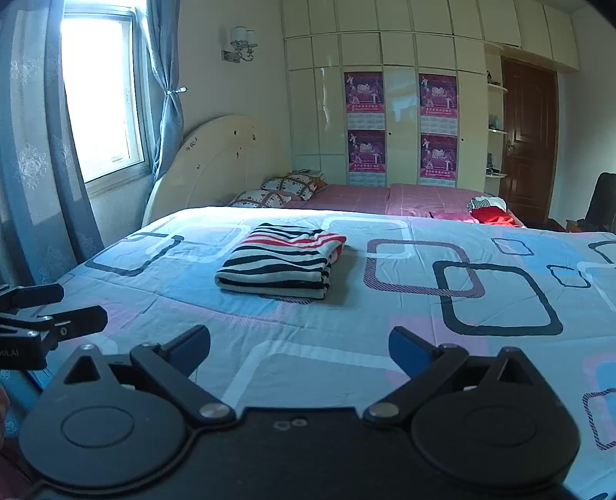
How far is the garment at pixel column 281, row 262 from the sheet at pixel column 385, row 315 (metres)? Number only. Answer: 0.22
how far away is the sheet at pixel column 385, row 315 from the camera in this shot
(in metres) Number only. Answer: 0.47
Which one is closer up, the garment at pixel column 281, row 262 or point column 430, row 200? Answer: garment at pixel column 281, row 262
